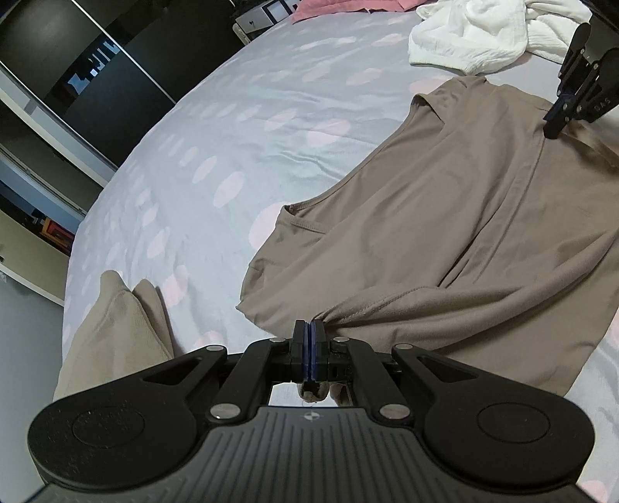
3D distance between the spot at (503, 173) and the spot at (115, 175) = 148.1 centimetres
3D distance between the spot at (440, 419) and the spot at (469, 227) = 20.9 centimetres
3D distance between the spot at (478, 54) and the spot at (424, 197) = 29.3 centimetres
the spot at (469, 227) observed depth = 22.3 centimetres
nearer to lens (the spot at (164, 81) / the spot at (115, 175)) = the spot at (115, 175)
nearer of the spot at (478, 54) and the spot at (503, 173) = the spot at (503, 173)
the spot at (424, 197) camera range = 26.4 centimetres
